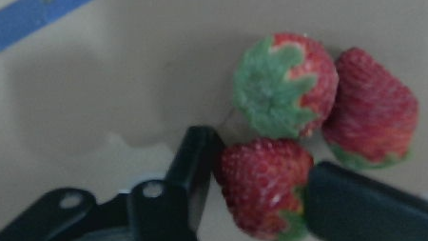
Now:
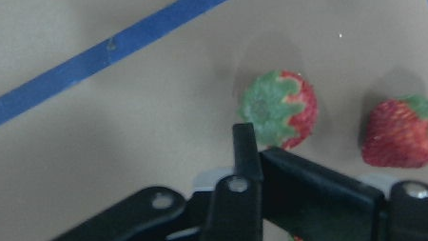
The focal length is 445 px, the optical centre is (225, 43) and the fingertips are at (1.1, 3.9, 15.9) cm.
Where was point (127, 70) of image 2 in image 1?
[71, 32]
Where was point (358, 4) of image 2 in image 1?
out of view
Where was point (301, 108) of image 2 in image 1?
[312, 81]
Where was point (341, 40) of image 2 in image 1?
out of view
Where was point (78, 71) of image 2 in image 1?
[0, 34]
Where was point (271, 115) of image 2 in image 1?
[275, 101]
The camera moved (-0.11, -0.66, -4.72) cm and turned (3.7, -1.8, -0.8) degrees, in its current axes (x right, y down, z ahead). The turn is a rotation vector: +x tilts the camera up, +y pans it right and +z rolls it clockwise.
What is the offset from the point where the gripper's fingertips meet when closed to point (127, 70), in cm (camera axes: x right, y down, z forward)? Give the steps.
Same point in image 1: (71, 32)
Lens distortion: small
Without the rotation = (71, 32) rotated by (-3.7, 1.8, 0.8) degrees = (86, 59)
Parallax in x = 86 − 127 = -41 px
Pixels from centre = 86 − 225 = -139 px
Depth = (focal length × move right − pixels from centre × move ahead) / parallax = (445 × (-0.11) − (-139) × (-4.72)) / (-41) = (-48.95 − 656.08) / (-41) = -705.03 / (-41) = 17.2 cm
Right of the camera = (x − centre x) × depth / focal length = (127 − 225) × 17.2 / 445 = -3.8 cm
Down from the camera = (y − centre y) × depth / focal length = (70 − 43) × 17.2 / 445 = 1.0 cm
Offset = (right, down, depth) − fingertips = (-3.8, 1.0, 17.2) − (1.1, 3.9, 15.9) = (-4.9, -2.9, 1.3) cm
Is that point where the fingertips would close? no
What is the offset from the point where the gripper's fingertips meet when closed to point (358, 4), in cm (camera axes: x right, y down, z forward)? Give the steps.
Same point in image 1: out of view, so can't triangulate
Depth by eye ≈ 19.6 cm
Right of the camera = (x − centre x) × depth / focal length = (358 − 225) × 19.6 / 445 = 5.9 cm
Down from the camera = (y − centre y) × depth / focal length = (4 − 43) × 19.6 / 445 = -1.7 cm
Offset = (right, down, depth) − fingertips = (5.9, -1.7, 19.6) − (1.1, 3.9, 15.9) = (4.8, -5.6, 3.7) cm
Is that point where the fingertips would close? no
